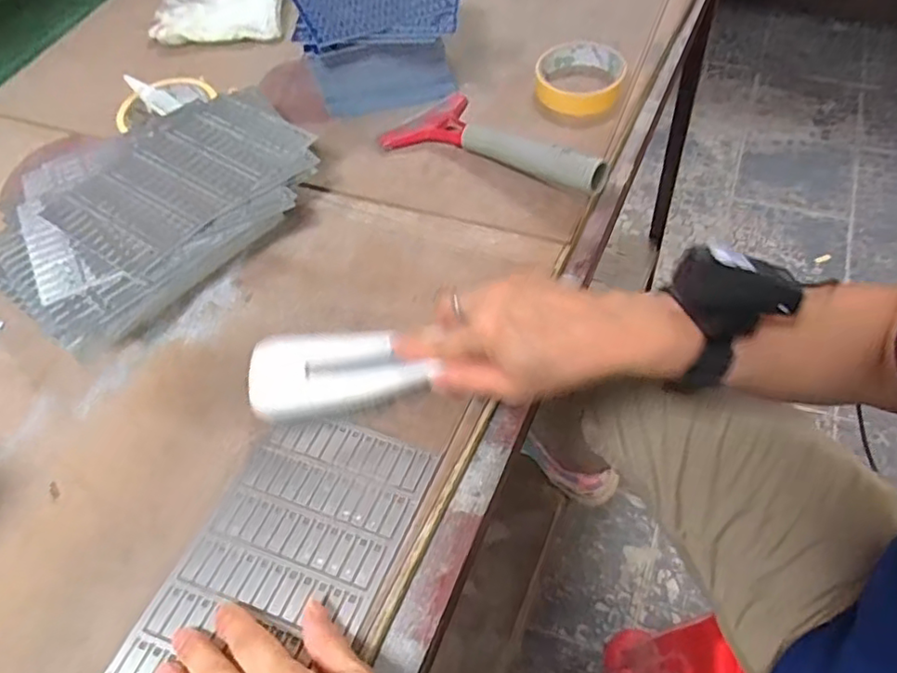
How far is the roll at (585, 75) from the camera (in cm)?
58.3
